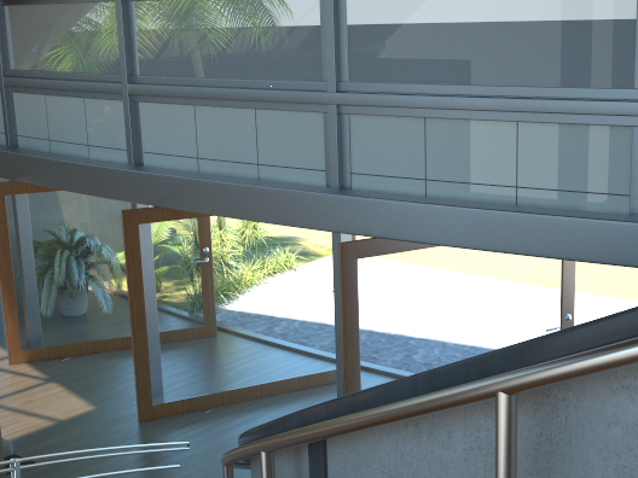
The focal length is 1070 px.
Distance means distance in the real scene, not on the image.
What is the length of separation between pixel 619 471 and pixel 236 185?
716 centimetres

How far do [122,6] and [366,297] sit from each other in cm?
374

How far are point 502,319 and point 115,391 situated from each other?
4.16m

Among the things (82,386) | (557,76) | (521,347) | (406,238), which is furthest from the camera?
(82,386)

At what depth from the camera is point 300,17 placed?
27.7 ft

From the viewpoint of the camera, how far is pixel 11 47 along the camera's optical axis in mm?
11599

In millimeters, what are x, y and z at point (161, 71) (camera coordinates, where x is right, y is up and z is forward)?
(-1387, 1476, 9673)

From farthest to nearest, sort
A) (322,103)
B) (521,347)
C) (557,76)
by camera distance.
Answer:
(322,103) → (557,76) → (521,347)

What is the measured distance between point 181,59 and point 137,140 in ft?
3.40

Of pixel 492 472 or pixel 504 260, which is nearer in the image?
pixel 492 472

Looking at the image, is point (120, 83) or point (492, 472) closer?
point (492, 472)

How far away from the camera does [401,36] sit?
25.7 feet

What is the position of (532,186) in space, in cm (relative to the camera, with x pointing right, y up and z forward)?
(149, 37, 740)

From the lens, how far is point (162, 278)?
32.0ft

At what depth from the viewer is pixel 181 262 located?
387 inches

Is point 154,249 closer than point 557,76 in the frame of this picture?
No

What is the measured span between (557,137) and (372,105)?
150cm

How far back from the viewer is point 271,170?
892 centimetres

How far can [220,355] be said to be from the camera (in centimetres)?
1014

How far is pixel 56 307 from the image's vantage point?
11.8m

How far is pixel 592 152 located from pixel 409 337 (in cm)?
213

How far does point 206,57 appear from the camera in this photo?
9223 millimetres

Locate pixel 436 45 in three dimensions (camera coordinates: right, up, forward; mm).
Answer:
(844, 1384, 7679)
